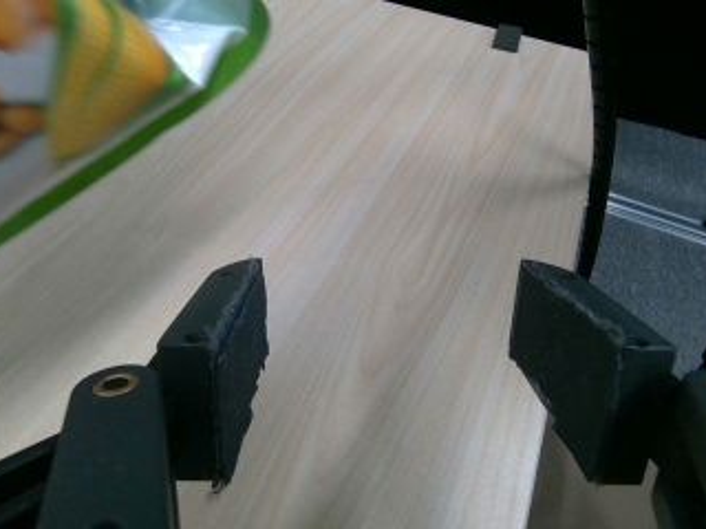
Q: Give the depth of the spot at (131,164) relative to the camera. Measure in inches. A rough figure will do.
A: The depth is 10 inches.
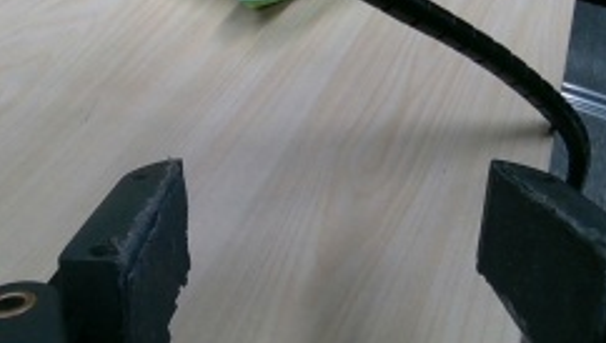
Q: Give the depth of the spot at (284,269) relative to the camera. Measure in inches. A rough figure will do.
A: The depth is 8 inches.
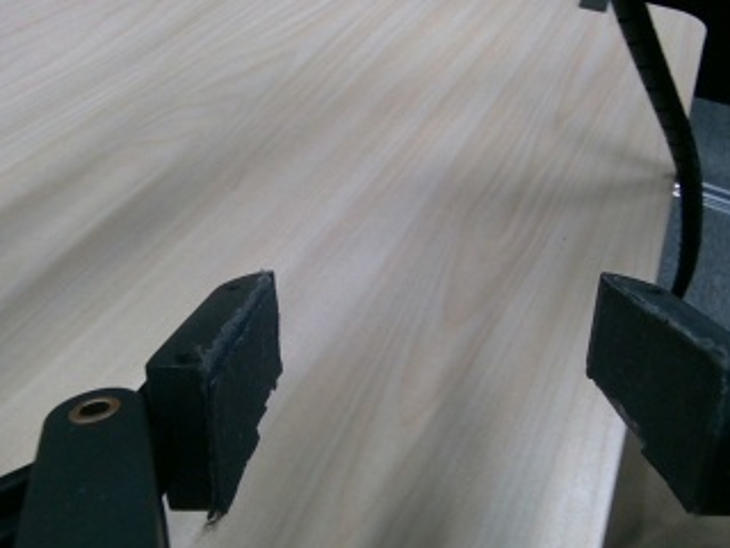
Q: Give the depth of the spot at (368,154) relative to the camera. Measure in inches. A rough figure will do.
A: The depth is 10 inches.
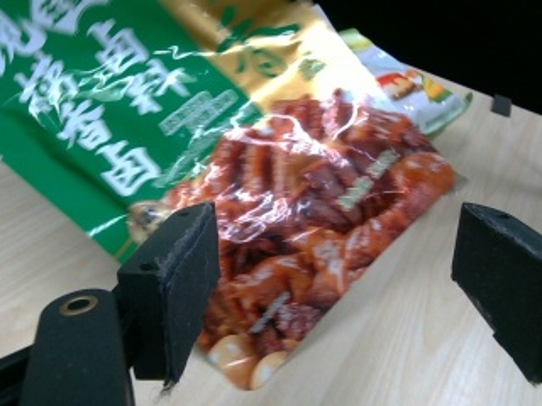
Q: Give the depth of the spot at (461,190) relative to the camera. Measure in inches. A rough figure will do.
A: The depth is 12 inches.
